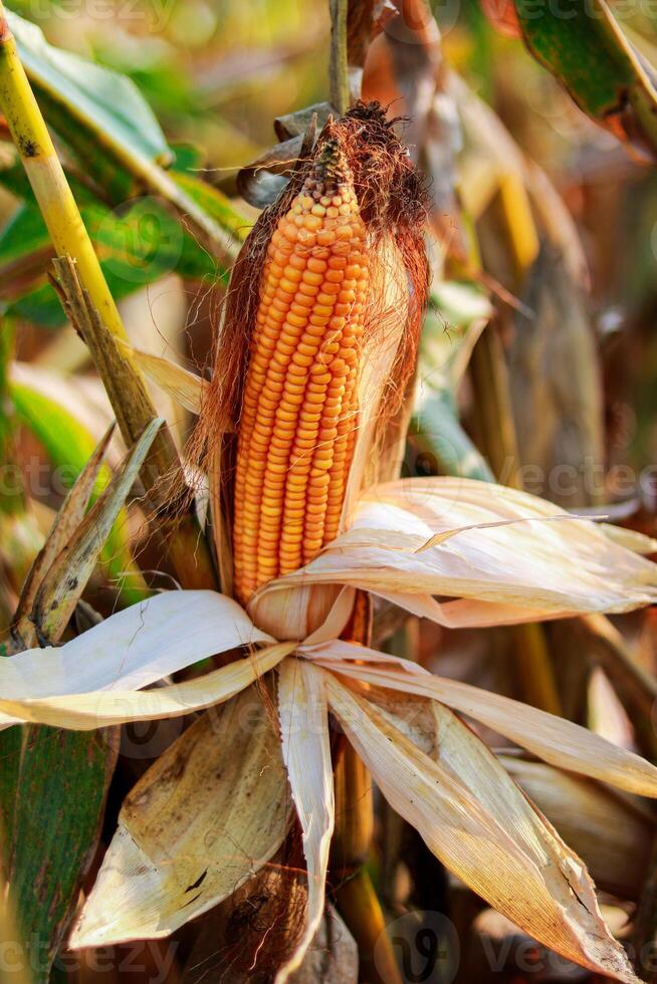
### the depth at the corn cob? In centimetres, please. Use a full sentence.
The camera is separated from the corn cob by 43 cm.

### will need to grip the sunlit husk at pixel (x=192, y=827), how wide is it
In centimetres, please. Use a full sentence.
In reality, the sunlit husk at pixel (x=192, y=827) is 5 cm wide.

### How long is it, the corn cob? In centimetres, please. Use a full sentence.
Lengthwise, the corn cob comes in at around 18 cm.

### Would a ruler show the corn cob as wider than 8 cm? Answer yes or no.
no

